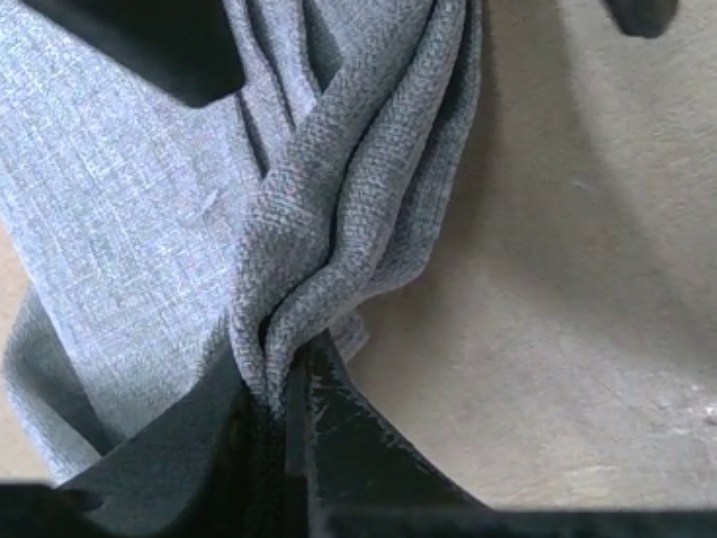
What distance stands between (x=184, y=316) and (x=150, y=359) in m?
0.01

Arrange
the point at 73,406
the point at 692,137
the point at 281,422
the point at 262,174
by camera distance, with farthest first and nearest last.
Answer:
the point at 73,406 → the point at 262,174 → the point at 692,137 → the point at 281,422

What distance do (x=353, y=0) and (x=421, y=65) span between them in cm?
2.0

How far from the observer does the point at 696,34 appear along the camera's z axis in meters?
0.13

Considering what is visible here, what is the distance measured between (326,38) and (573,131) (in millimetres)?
48

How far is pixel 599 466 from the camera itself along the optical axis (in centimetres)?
16.4

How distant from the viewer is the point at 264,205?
0.12m

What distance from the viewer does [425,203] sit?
14.0 cm

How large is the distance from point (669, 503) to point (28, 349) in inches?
6.07

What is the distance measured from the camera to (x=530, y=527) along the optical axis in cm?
3.5

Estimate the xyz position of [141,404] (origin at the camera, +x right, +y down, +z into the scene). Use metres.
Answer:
(-0.052, 0.032, 0.202)

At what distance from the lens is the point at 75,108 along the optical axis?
18.7 cm

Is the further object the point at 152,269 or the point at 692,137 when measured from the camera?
the point at 152,269

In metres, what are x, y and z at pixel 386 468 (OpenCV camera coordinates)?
(0.003, 0.020, 0.088)

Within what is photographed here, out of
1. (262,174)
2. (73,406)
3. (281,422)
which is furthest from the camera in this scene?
(73,406)

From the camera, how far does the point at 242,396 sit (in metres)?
0.11

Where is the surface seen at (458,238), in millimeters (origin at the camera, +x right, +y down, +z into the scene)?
(19, -6, 164)

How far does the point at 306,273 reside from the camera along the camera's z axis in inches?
4.91

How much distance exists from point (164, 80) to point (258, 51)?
1.59 inches

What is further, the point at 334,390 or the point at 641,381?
the point at 641,381

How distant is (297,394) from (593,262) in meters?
0.07

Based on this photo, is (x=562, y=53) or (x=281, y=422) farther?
(x=562, y=53)

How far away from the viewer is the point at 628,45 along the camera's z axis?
0.14 m
